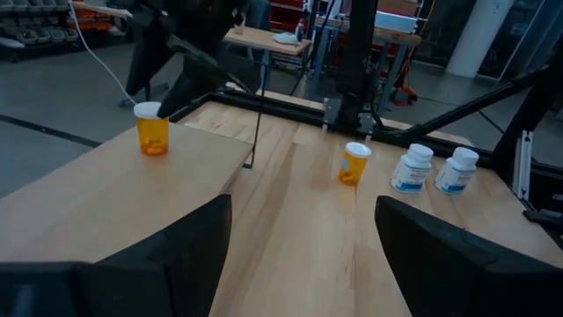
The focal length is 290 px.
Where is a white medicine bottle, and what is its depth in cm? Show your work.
Pixel: (411, 173)
Edge pixels: (402, 192), (423, 146)
Apparent span = √((423 − 402)² + (192 − 146)²) = 51 px
Real span ≈ 9.1 cm
Distance from the camera = focal length × real span ÷ apparent span = 290 × 9.1 ÷ 51 = 51.7 cm
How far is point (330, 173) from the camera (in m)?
0.537
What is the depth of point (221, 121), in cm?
65.6
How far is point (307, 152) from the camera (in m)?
0.592
